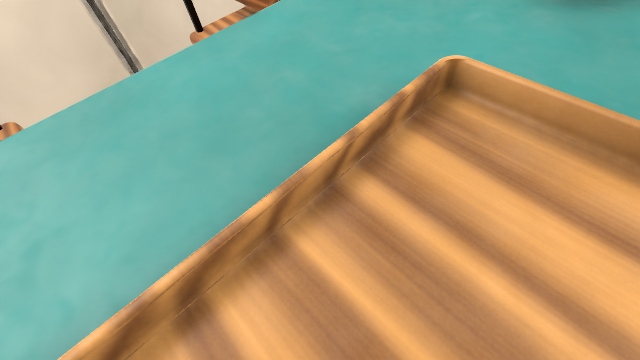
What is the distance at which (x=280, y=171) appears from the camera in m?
0.236

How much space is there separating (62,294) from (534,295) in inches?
10.82

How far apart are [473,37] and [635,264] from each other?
24.9 centimetres

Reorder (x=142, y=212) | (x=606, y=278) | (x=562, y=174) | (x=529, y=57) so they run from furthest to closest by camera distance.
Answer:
1. (x=529, y=57)
2. (x=142, y=212)
3. (x=562, y=174)
4. (x=606, y=278)

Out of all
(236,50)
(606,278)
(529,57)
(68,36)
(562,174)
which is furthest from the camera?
(68,36)

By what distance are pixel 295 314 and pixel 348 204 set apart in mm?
75

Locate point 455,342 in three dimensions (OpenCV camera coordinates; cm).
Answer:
(6.6, 7.9, 14.9)

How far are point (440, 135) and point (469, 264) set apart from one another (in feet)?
0.331

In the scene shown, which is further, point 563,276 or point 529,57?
point 529,57

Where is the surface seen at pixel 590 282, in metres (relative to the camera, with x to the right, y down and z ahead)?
(0.141, 0.053, 0.160)

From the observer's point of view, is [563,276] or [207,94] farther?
[207,94]

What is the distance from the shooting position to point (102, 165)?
25.9 centimetres

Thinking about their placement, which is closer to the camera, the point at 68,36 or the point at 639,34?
the point at 639,34

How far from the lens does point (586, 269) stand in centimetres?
16.4

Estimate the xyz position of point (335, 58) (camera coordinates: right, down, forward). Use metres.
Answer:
(0.016, -0.127, 0.321)

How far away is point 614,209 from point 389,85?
184 millimetres

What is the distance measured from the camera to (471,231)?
183 mm

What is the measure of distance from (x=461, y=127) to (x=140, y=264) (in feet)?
0.809

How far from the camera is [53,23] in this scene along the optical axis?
4.037 feet

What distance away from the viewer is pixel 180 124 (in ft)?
0.922

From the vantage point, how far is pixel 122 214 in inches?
8.88

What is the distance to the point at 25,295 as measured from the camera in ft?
0.638

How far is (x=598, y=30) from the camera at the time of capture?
1.003 ft
